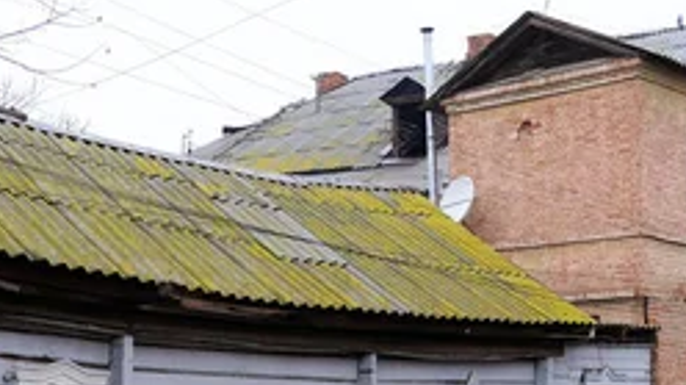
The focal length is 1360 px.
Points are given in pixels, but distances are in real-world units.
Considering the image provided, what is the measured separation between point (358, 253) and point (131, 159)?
2970 mm

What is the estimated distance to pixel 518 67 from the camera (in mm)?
21583

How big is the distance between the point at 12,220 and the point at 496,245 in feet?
36.8

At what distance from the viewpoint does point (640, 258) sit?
19663mm

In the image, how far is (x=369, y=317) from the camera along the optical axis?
14.4 meters

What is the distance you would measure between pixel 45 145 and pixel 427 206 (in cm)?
780

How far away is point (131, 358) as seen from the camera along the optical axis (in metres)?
12.1

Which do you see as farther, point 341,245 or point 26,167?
point 341,245

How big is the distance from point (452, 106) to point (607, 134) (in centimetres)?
313

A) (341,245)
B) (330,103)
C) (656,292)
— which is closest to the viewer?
(341,245)

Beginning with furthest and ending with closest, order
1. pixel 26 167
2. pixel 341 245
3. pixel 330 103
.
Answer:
pixel 330 103, pixel 341 245, pixel 26 167

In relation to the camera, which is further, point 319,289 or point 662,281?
point 662,281

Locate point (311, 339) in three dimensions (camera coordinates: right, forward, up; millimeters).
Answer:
(-330, 14098, -1516)

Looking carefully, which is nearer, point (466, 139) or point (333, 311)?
point (333, 311)

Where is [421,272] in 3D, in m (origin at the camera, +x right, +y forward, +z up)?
(0.97, 16.92, -0.99)

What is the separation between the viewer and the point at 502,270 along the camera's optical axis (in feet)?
62.2

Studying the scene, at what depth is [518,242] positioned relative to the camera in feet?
69.8

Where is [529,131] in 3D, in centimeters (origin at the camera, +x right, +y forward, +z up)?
(291, 2135, 95)

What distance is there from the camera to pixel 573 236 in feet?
67.2

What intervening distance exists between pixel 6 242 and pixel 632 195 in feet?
36.4

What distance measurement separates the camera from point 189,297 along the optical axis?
40.9 feet

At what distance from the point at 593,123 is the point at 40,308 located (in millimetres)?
11094

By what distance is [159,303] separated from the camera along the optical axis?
12.2 metres
